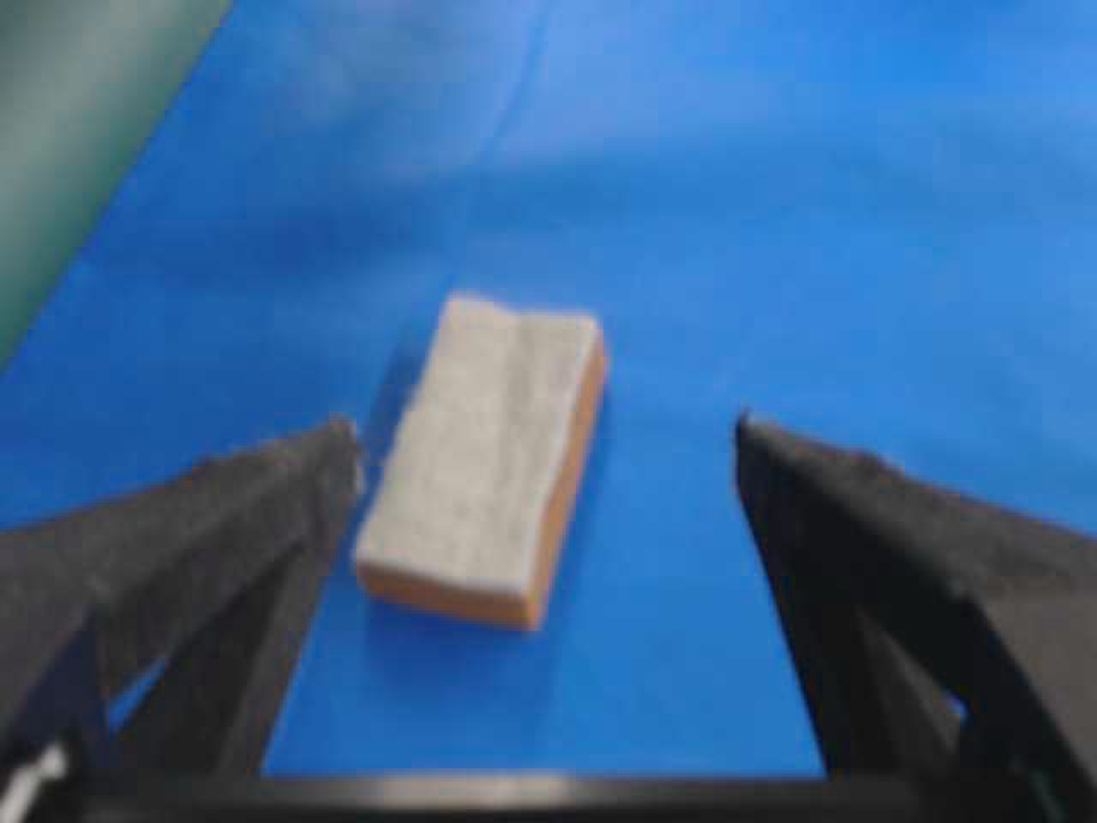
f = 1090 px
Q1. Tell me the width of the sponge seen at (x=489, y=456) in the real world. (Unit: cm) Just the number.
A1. 6

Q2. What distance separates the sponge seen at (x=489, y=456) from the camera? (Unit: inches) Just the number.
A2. 12

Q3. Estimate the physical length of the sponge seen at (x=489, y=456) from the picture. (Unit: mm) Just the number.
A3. 96

